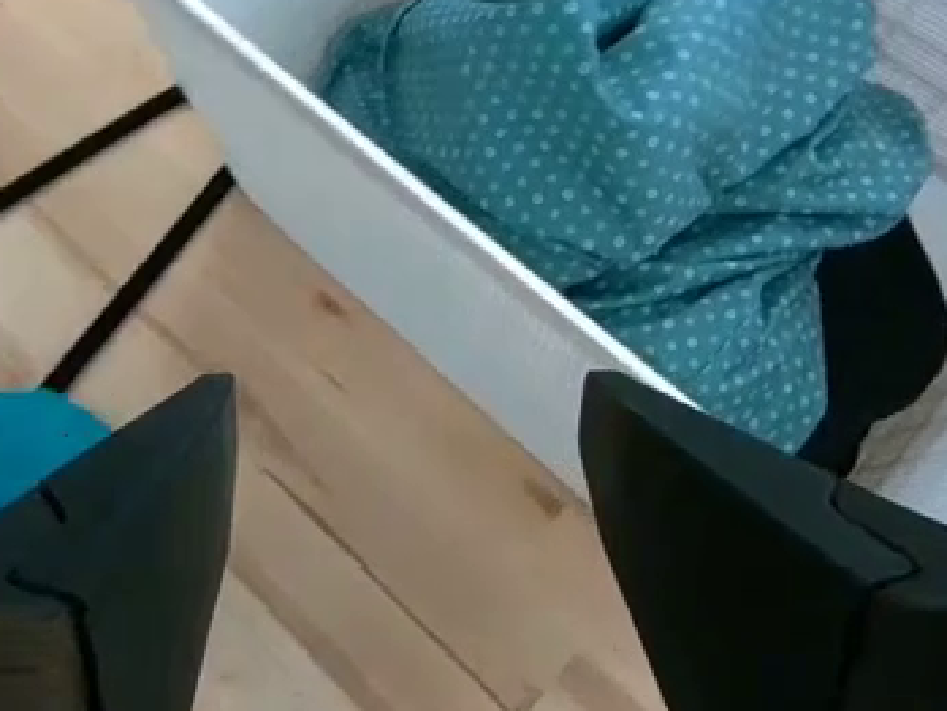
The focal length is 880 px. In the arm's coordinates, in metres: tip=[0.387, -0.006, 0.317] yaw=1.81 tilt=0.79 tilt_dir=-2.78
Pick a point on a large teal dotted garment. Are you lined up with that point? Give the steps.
Large teal dotted garment: pixel (649, 85)
Spot straight below the gripper: (461, 594)
Offset right in the image: about 0.068 m
Offset up in the image: about 0.135 m
Image right, in the arm's axes = (cos(yaw), sin(yaw)) = (cos(1.81), sin(1.81)) = (-0.237, 0.972)
Image up, in the arm's axes = (-sin(yaw), cos(yaw)) = (-0.972, -0.237)
Move = offset right * image right + offset up * image up = 0.068 * (-0.237, 0.972) + 0.135 * (-0.972, -0.237) = (-0.147, 0.034) m
New position = tip + move = (0.387, -0.006) + (-0.147, 0.034) = (0.240, 0.028) m
Length of the move = sqrt((-0.147)^2 + 0.034^2) = 0.151 m
Lined up (within 0.02 m)? 0.151 >= 0.02, so no
